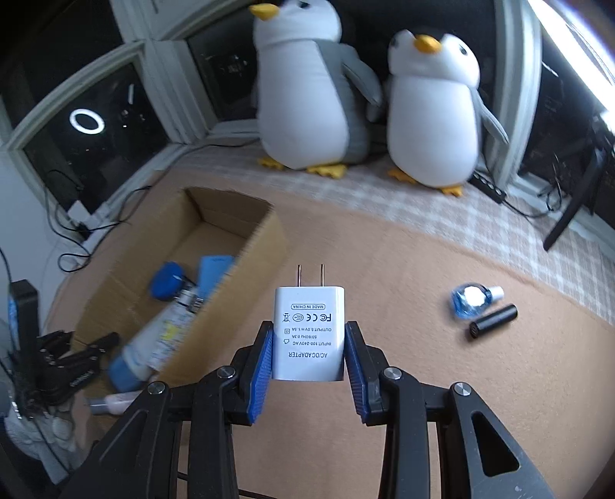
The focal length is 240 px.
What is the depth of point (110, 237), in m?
0.382
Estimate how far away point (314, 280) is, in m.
0.230
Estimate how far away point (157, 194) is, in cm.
42.2
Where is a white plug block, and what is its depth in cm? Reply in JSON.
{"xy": [308, 321], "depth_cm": 10.7}
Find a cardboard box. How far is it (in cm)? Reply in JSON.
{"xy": [199, 222], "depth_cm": 30.9}
